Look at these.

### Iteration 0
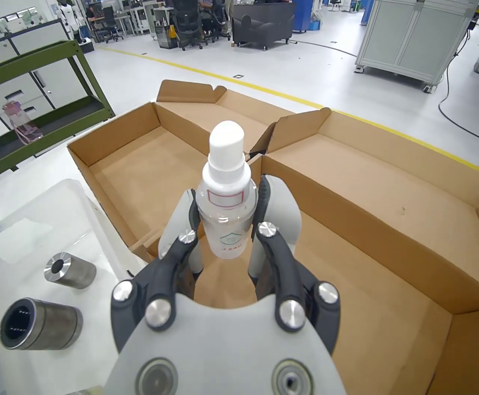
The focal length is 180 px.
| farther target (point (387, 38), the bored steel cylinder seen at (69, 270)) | point (387, 38) |

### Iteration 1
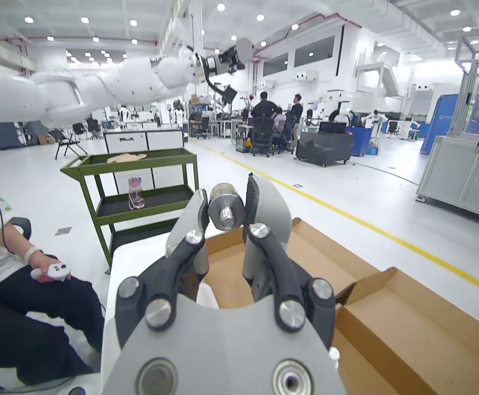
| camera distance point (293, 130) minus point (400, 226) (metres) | 2.63 |
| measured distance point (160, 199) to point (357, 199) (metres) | 2.12 |
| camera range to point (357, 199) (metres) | 2.03 |
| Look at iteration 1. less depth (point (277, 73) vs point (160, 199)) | point (160, 199) |
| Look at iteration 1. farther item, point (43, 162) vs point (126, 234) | point (43, 162) |
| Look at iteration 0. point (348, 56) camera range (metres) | 2.29 |
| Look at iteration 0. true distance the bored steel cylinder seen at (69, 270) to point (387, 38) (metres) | 2.60 |
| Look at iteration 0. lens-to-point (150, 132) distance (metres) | 0.46 |
